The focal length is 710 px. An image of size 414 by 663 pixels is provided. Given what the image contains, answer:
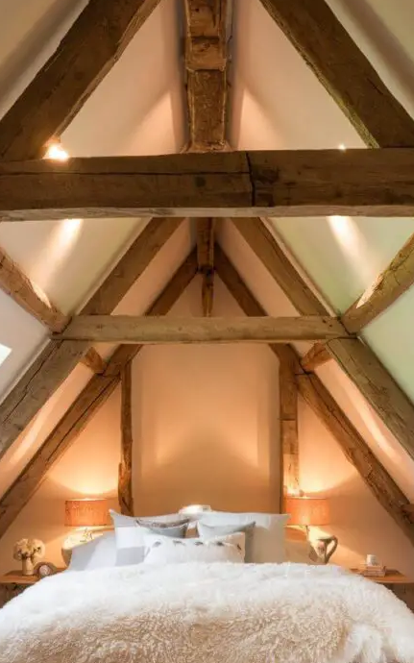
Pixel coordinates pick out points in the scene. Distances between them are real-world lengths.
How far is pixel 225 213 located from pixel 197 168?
0.60 ft

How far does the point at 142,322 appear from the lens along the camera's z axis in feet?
14.4

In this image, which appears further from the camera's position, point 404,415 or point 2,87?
point 404,415

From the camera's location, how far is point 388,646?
2921 millimetres

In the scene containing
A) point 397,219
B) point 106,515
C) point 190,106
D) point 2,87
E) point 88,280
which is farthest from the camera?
point 106,515

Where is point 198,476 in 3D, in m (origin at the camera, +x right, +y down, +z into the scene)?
(-0.07, 1.19, 5.82)

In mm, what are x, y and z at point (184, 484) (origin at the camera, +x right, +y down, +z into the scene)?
(-181, 1258, 5809)

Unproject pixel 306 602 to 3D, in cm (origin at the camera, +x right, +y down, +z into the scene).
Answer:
(44, 119, 308)

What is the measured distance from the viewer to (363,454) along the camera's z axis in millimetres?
5312

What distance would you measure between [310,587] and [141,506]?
2672 mm

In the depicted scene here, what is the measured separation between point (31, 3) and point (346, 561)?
459 cm

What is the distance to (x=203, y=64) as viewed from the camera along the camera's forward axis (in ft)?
10.7

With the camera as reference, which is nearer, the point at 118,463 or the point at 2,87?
the point at 2,87

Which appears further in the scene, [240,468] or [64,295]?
[240,468]

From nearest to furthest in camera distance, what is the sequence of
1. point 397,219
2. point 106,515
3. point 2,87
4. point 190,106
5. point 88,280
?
1. point 2,87
2. point 397,219
3. point 190,106
4. point 88,280
5. point 106,515

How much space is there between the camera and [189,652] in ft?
9.38

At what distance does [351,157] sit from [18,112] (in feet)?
3.95

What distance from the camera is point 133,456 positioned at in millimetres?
5832

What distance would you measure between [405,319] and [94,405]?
2.87 meters

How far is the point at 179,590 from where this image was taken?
329 cm

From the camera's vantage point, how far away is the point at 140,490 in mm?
5786

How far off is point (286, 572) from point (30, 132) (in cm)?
255

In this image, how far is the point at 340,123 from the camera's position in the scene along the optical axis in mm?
3090
